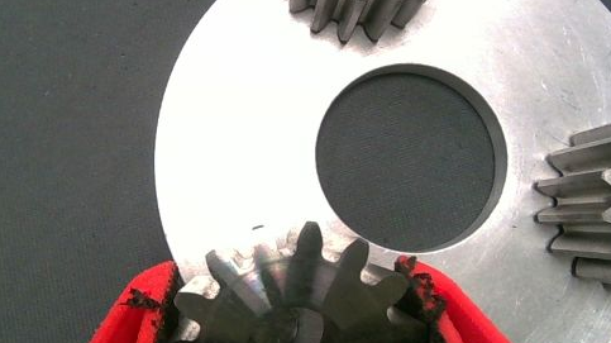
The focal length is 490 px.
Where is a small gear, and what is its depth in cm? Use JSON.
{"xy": [597, 191], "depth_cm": 10.9}
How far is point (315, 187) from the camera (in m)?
0.131
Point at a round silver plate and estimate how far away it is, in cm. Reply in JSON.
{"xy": [510, 31], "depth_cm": 13.5}
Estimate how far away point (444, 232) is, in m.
0.134
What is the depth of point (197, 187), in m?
0.131
